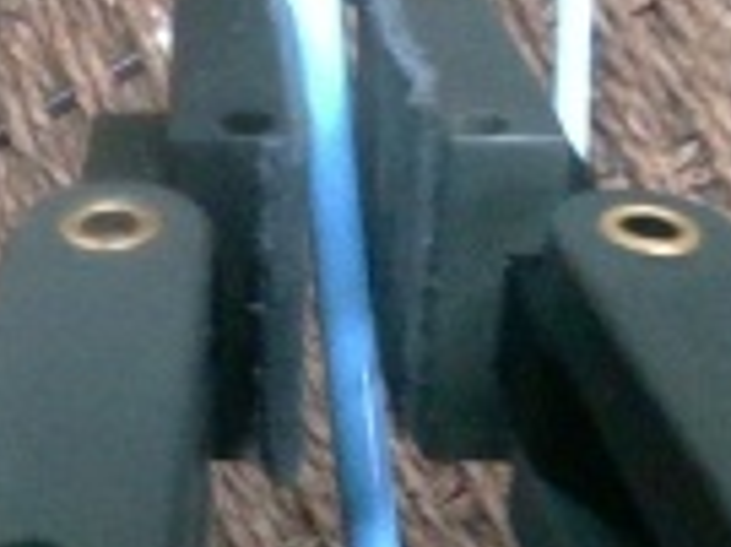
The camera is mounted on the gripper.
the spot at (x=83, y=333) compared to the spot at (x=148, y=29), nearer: the spot at (x=83, y=333)
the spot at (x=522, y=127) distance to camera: 3.4 in
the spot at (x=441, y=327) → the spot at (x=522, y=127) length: 0.6 in
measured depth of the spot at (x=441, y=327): 3.6 in
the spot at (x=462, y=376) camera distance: 3.6 in
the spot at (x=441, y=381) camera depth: 3.6 in
